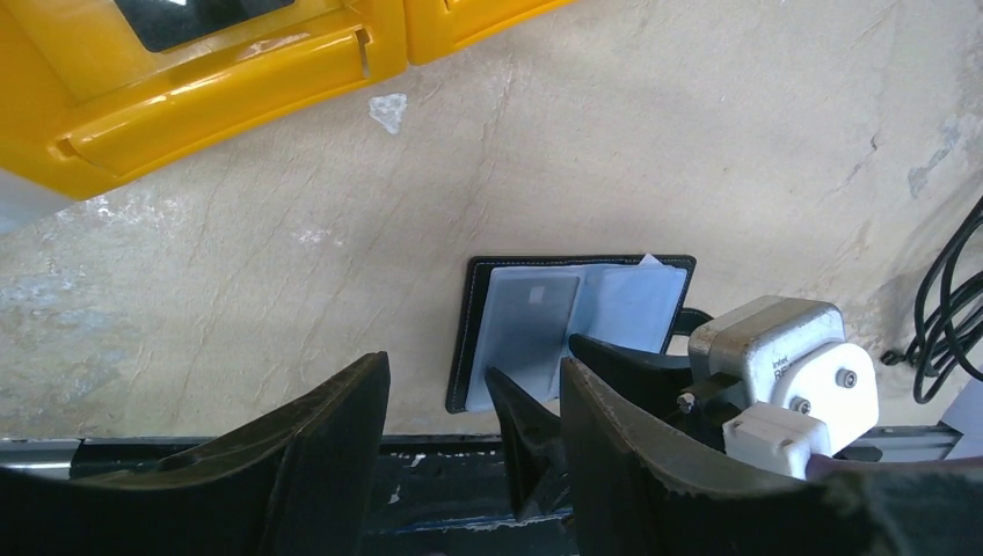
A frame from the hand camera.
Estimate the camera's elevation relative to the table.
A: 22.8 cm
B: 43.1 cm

A

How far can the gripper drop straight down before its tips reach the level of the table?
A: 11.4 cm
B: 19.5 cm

A

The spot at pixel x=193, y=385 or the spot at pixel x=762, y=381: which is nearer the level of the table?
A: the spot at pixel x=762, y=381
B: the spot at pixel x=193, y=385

B

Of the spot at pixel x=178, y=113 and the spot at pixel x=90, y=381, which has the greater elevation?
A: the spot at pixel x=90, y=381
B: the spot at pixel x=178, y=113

B

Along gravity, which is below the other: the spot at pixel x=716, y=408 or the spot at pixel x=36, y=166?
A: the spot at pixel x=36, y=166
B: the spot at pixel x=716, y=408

A

